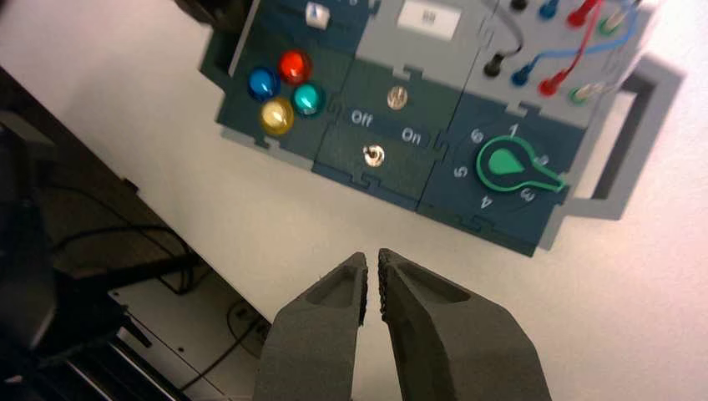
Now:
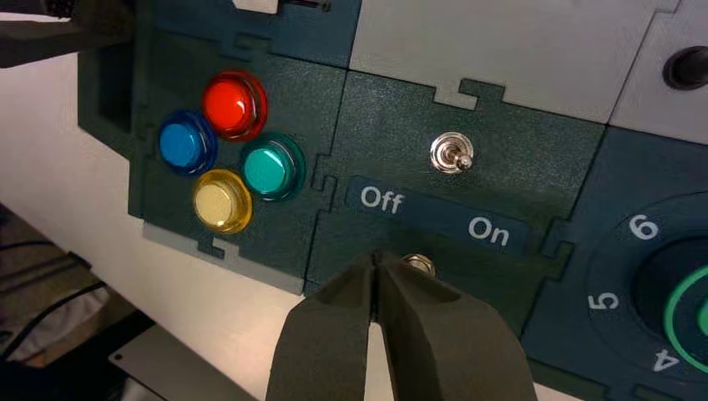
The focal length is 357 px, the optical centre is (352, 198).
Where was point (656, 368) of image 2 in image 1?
[482, 206]
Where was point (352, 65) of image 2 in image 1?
[357, 54]
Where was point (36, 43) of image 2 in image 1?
[213, 18]
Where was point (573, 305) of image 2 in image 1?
[447, 174]
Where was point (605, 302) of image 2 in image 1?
[462, 172]
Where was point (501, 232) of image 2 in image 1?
[417, 136]
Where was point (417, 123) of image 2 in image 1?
[383, 83]
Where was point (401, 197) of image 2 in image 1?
[371, 117]
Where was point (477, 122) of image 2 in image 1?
[410, 85]
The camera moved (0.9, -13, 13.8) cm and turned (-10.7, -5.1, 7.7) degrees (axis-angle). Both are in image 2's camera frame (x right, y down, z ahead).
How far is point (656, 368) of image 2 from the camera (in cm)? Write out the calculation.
Same point in image 1: (482, 206)
Lens distortion: small
Without the rotation = (482, 206) rotated by (10.7, 5.1, -7.7) degrees = (517, 117)
Parallax in y = 117 - 368 = -251 px
Pixels from centre = 117 - 198 = -81 px
Depth = (focal length * move down - pixels from centre * move ahead) / parallax = (357 * (-13) - (-81) * 13.8) / (-251) = (-4641 - (-1117.8)) / (-251) = -3523.2 / (-251) = 14.0 cm
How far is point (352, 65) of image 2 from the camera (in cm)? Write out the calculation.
Same point in image 1: (357, 54)
Lens distortion: small
Without the rotation = (357, 54) rotated by (10.7, 5.1, -7.7) degrees = (365, -33)
Parallax in y = -33 - 65 = -98 px
Pixels from centre = -33 - 198 = -231 px
Depth = (focal length * move down - pixels from centre * move ahead) / parallax = (357 * (-13) - (-231) * 13.8) / (-98) = (-4641 - (-3187.8)) / (-98) = -1453.2 / (-98) = 14.8 cm
